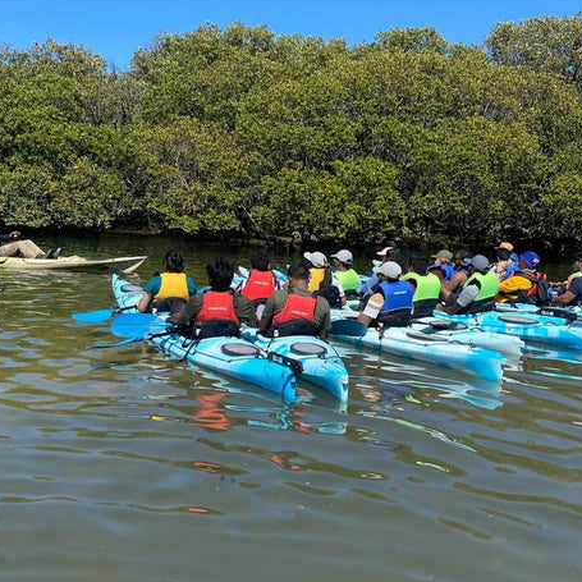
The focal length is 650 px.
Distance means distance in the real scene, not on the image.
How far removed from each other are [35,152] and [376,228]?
18.0 m

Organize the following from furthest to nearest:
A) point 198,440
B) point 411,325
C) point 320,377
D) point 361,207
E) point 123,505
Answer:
point 361,207 > point 411,325 > point 320,377 > point 198,440 > point 123,505

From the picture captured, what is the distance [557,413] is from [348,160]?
75.6ft

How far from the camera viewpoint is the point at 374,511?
460 cm

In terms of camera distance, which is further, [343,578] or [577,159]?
[577,159]

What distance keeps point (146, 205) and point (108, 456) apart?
29.4m

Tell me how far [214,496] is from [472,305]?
7727mm

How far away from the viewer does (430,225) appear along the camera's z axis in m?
34.3

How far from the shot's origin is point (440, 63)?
3164cm

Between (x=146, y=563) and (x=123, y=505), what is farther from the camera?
(x=123, y=505)

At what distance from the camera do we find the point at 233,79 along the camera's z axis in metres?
35.7

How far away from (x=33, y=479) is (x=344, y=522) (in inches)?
92.4

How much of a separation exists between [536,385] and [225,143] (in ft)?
84.0

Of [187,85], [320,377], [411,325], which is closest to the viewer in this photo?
[320,377]

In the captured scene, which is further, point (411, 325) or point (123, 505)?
point (411, 325)

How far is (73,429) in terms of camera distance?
595 centimetres

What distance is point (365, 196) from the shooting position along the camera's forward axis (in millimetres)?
28076

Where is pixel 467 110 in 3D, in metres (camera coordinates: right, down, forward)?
(8.29, -8.47, 30.82)

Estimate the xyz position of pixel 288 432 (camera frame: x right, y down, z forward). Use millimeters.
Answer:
(-25, 1339, 6138)

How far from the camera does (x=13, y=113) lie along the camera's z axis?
32.7 m

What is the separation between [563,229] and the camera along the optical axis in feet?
97.9

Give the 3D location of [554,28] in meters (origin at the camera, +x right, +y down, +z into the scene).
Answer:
(17.38, -17.30, 43.43)

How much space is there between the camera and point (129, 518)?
4328 millimetres
